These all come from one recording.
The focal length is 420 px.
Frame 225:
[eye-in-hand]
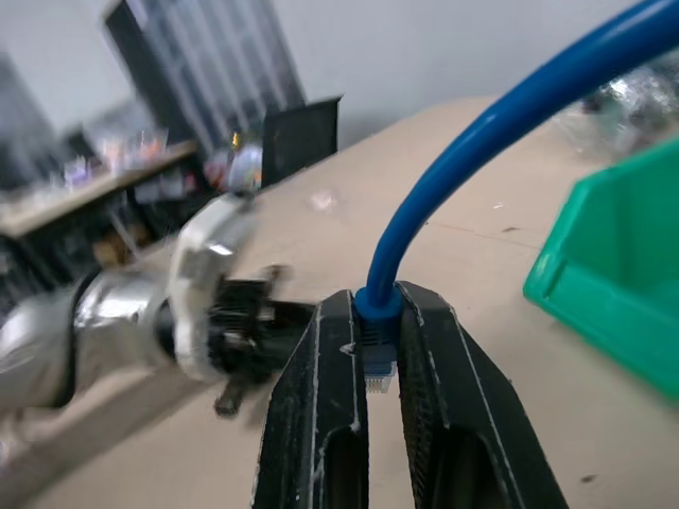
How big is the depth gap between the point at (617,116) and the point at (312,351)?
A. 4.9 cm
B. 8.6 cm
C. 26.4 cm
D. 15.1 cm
C.

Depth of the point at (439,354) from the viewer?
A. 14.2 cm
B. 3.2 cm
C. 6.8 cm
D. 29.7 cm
C.

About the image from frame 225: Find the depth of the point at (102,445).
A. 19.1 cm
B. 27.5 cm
B.

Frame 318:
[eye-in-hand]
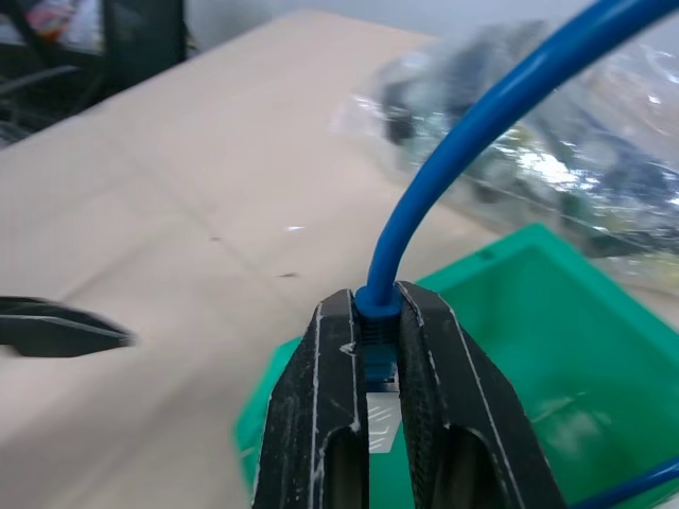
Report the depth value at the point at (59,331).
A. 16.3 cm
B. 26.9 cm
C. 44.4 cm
A.

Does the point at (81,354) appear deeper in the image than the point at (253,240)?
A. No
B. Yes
A.

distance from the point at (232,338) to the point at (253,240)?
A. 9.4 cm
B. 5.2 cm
A.

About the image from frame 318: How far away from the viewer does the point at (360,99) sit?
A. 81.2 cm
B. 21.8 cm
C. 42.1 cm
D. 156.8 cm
C.

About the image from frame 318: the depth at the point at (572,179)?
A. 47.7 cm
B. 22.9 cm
B.

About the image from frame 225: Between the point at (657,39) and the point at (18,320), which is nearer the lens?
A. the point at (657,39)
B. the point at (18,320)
A.

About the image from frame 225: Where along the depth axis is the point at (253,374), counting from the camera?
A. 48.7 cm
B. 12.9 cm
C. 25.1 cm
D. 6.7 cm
C.

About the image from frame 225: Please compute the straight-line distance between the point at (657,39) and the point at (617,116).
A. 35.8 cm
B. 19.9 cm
A.

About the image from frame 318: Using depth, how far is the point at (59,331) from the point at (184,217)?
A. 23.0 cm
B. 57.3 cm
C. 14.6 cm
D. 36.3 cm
A.

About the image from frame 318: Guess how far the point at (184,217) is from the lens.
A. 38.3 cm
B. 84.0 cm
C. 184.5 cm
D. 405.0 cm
A.

